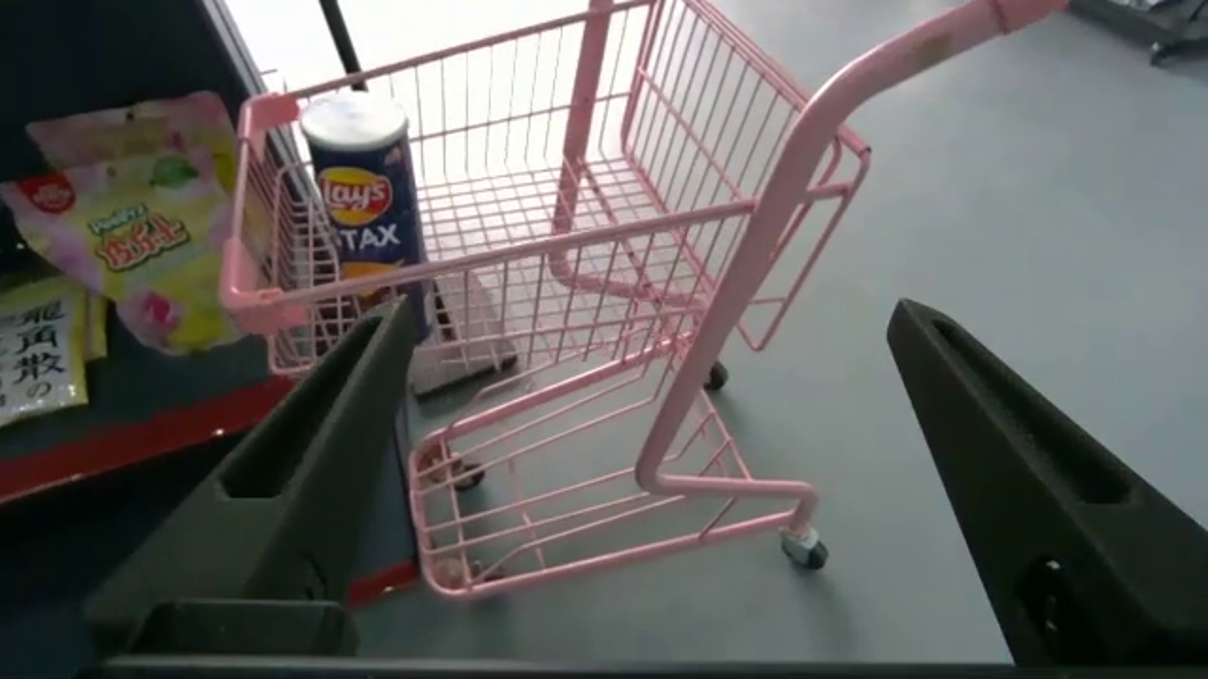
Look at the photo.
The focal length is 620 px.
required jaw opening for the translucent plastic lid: 65mm
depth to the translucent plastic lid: 395mm
